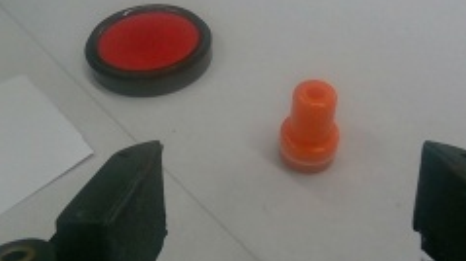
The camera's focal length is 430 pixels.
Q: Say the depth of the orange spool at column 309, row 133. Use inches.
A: 6.9 in.
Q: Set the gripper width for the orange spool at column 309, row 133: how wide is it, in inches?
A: 0.9 in.
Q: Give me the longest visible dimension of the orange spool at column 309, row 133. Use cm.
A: 4.0 cm.
